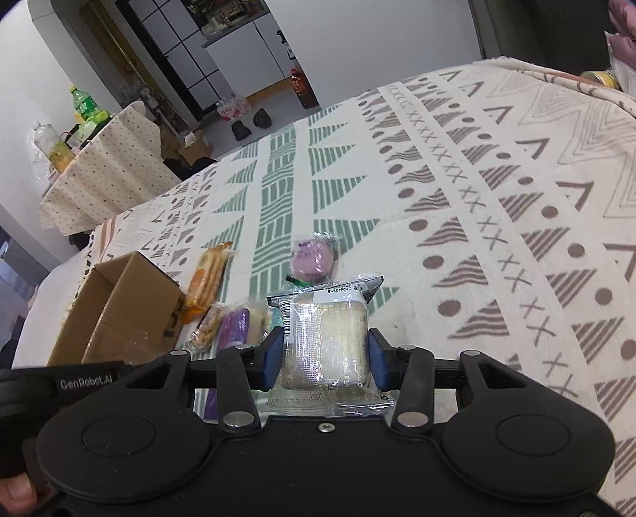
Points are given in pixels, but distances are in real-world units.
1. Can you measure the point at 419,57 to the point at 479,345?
About 1.498 m.
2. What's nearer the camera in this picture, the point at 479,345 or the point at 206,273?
The point at 479,345.
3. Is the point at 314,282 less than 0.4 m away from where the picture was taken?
Yes.
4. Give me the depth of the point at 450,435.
About 0.048 m.
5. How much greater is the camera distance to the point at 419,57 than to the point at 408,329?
About 0.951 m.
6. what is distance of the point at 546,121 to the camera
About 0.257 m.
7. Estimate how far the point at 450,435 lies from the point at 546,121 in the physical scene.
About 0.380 m.
